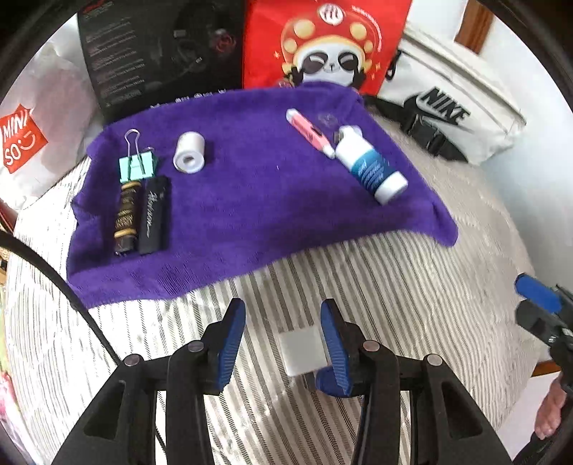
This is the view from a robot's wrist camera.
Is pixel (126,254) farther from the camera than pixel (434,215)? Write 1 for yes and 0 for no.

0

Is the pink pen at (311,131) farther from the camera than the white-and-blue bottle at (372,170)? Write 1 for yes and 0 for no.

1

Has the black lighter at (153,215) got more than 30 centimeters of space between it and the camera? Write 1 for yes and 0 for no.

0

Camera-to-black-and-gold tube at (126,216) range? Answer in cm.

The camera is 15.8 centimeters from the black-and-gold tube at (126,216).

